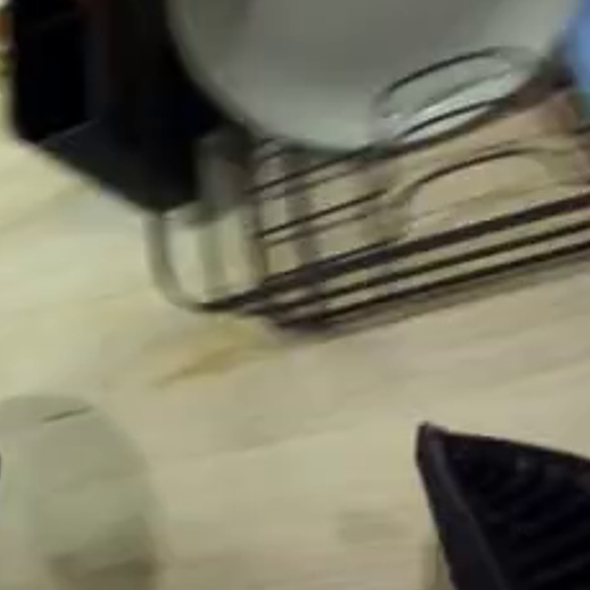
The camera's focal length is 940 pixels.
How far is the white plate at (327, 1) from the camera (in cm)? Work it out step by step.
Real span ≈ 17.4 cm
Edge pixels: (175, 30), (563, 30)
Span in pixels = 563 − 175 = 388 px
Depth = focal length × real span ÷ span in pixels = 940 × 17.4 ÷ 388 = 42.2 cm
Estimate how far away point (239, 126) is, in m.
0.531
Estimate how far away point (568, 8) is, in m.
0.414
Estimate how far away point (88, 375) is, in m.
0.544
